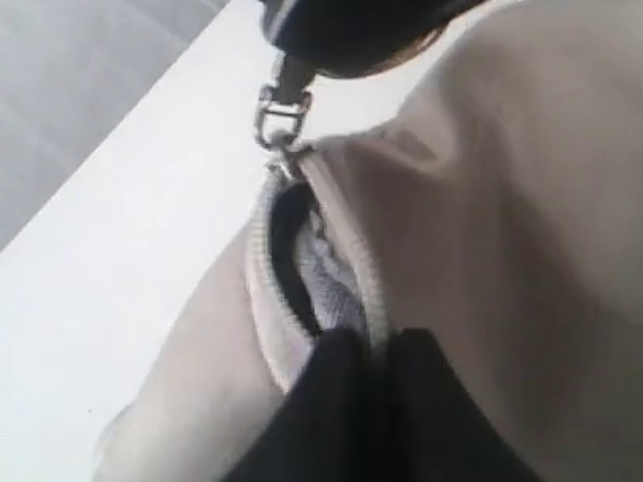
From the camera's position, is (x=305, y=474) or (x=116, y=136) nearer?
(x=305, y=474)

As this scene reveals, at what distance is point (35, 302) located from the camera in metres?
0.515

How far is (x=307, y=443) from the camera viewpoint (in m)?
0.086

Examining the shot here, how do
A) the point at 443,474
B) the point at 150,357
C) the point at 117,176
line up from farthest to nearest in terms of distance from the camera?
the point at 117,176
the point at 150,357
the point at 443,474

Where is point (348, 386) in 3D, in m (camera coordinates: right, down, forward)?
(0.003, 0.018, 0.098)

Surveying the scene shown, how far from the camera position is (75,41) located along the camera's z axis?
553 mm

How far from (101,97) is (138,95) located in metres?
0.028

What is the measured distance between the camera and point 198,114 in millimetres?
500

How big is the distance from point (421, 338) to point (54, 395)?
401 millimetres

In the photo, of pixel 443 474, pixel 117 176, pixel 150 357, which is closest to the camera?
pixel 443 474

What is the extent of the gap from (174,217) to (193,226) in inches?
0.76

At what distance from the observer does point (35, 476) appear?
0.452 meters

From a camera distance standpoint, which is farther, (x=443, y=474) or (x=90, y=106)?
(x=90, y=106)

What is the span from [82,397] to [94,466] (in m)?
0.042

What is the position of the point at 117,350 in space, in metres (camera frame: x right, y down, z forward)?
(-0.115, 0.061, 0.455)

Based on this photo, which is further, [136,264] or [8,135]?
[8,135]

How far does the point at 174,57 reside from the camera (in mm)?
601

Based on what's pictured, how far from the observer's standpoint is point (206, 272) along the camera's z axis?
43.7 cm

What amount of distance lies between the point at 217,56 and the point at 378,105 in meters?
0.149

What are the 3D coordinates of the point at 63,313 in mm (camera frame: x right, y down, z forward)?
(-157, 44, 494)

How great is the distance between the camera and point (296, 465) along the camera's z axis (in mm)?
82

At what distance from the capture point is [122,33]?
0.567 m

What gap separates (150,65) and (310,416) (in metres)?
0.545
